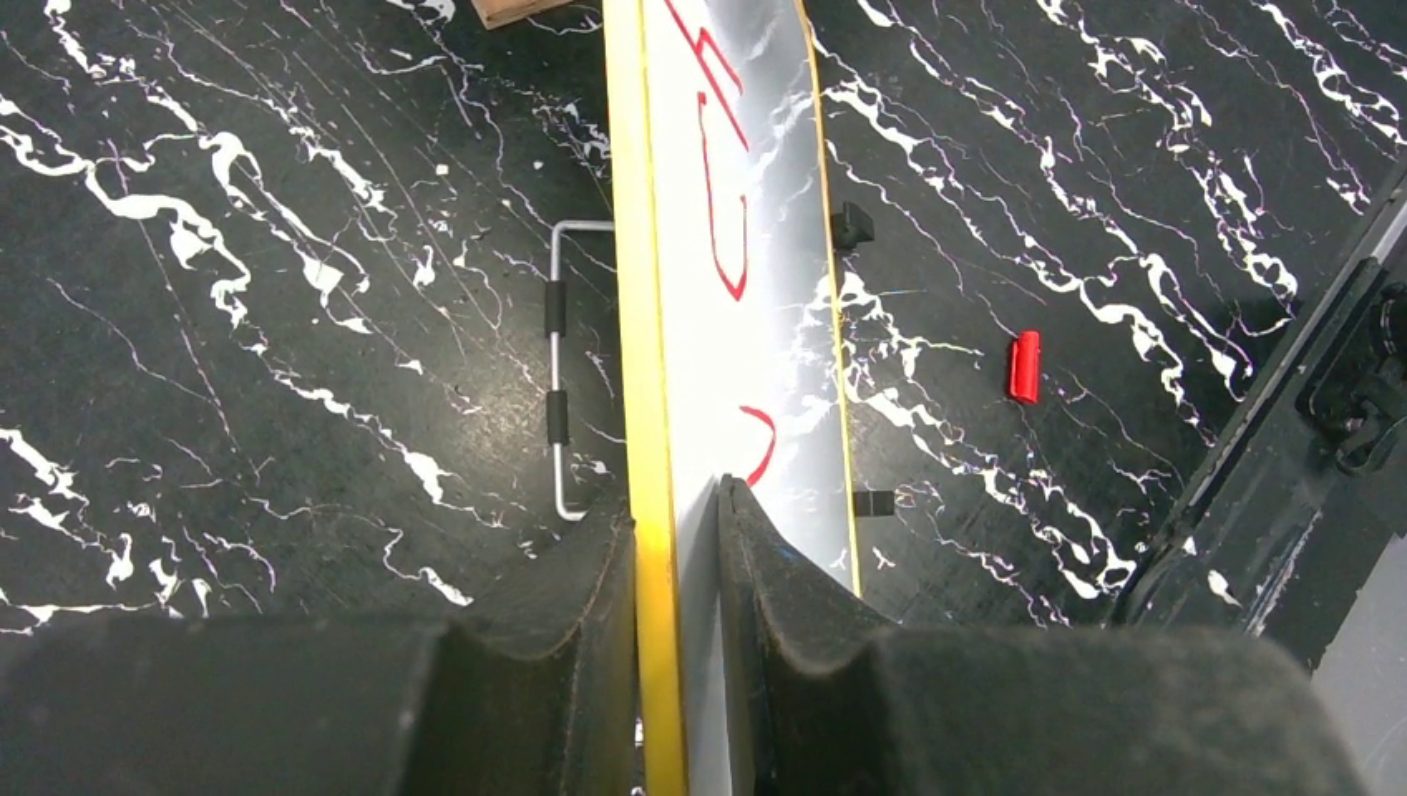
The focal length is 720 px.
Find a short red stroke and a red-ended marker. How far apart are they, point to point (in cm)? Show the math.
Short red stroke: at (701, 42), depth ≈ 16.3 cm
Red-ended marker: at (1022, 388), depth ≈ 41.5 cm
Difference in the image plane ≈ 20.5 cm
Depth difference = 41.5 - 16.3 = 25.2 cm
Straight-line distance = sqrt(difference in the image plane^2 + depth difference^2) = sqrt(20.5^2 + 25.2^2) = 32.5 cm
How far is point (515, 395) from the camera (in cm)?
36.1
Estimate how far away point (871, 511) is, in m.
0.393
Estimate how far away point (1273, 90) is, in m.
0.488
